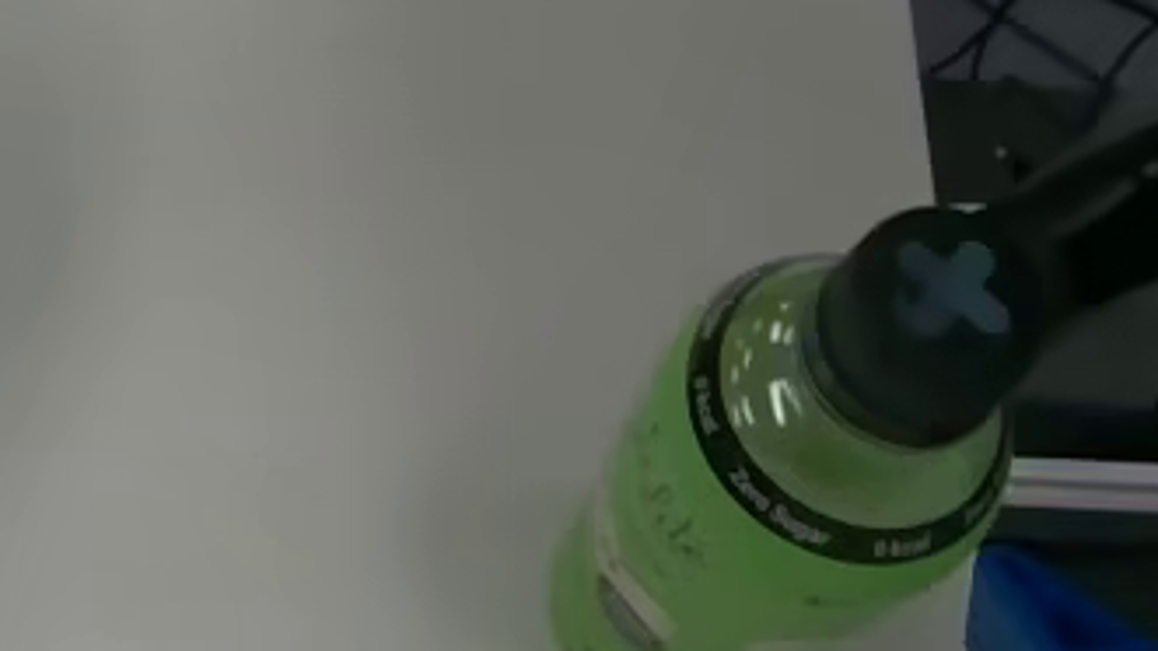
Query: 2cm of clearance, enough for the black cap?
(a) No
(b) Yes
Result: a
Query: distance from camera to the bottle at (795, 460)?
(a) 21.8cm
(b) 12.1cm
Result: a
